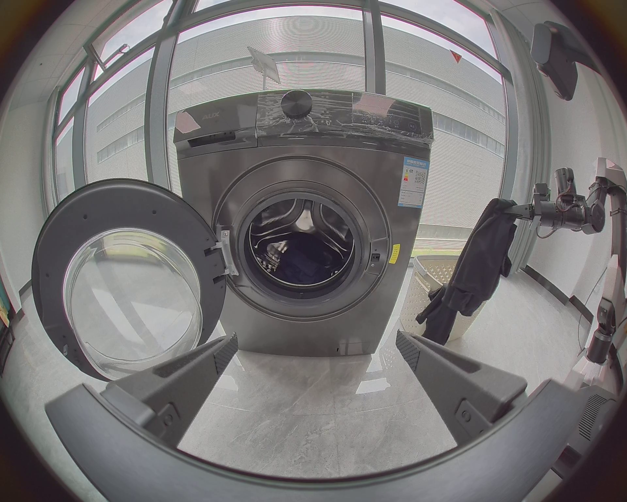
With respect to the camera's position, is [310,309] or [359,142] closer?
[359,142]

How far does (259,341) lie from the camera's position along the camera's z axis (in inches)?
22.34

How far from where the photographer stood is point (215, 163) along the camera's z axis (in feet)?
1.020

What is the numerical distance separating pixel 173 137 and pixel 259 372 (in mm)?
785

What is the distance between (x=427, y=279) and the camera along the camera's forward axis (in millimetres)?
556

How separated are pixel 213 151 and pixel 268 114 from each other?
0.463ft

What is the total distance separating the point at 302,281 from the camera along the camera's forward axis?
56.7 centimetres

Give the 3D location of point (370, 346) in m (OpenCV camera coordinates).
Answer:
(0.221, 0.369, 0.578)

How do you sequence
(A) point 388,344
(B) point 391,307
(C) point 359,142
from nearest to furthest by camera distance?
(C) point 359,142 → (B) point 391,307 → (A) point 388,344

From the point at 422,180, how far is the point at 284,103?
0.330 m

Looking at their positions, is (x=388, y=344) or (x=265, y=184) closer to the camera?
(x=265, y=184)

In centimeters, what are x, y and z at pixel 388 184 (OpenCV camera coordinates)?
(16.1, -14.2, 33.0)

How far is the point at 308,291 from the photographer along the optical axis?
1.712 ft

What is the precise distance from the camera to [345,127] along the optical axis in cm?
27.6

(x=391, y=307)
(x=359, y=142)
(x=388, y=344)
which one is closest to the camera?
(x=359, y=142)

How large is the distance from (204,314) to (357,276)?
16.05 inches

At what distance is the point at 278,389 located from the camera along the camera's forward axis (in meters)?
0.489

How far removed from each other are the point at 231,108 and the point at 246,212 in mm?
230

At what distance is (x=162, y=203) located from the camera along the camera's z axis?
0.781ft

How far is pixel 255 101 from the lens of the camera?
25.9 cm

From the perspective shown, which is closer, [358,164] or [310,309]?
[358,164]

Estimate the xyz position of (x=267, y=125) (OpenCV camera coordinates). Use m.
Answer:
(-0.087, -0.242, 0.273)

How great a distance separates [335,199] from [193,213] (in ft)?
0.995
